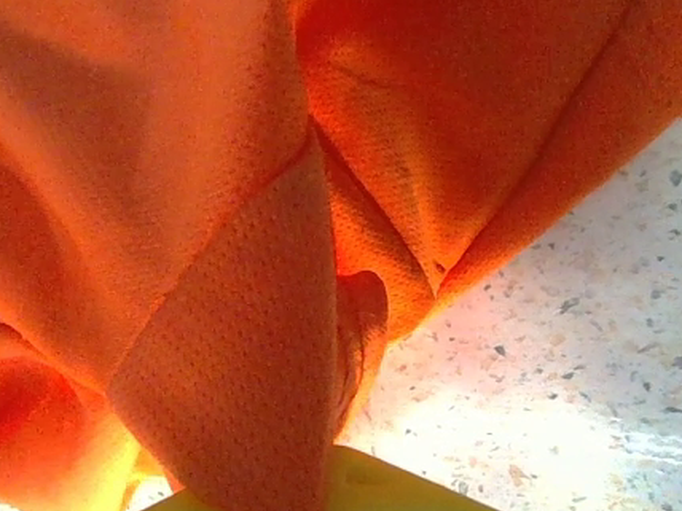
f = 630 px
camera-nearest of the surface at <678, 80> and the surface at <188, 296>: The surface at <188, 296>
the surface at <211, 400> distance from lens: 78 millimetres
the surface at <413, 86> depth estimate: 142 millimetres
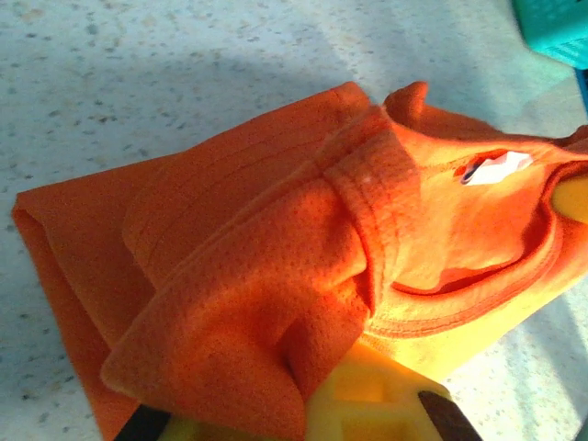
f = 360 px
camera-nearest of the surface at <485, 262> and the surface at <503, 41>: The surface at <485, 262>
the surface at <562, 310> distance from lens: 357 millimetres
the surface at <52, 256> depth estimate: 122 millimetres
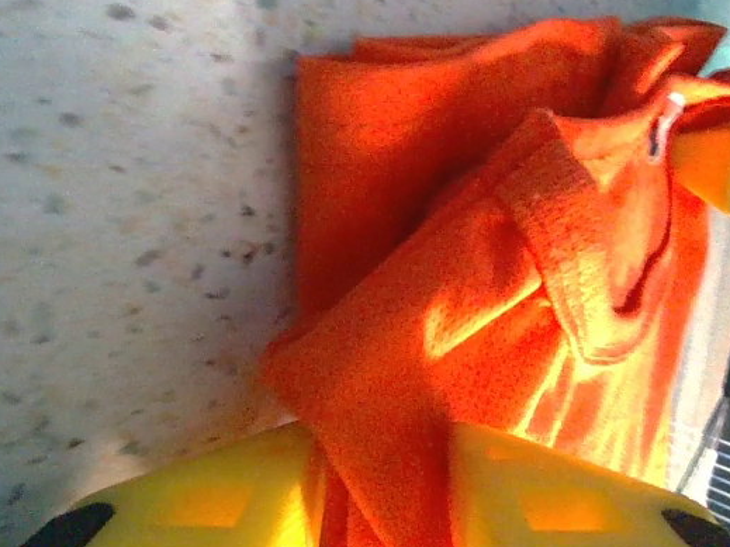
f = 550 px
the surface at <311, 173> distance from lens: 88 millimetres
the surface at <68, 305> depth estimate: 68 millimetres
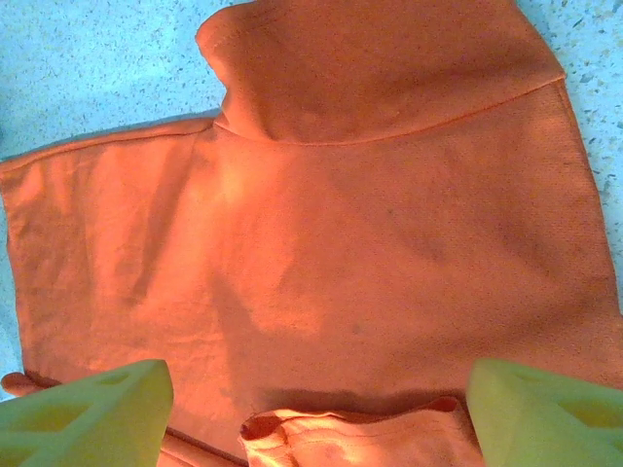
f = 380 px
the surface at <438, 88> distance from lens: 180 millimetres
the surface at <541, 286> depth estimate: 165 millimetres
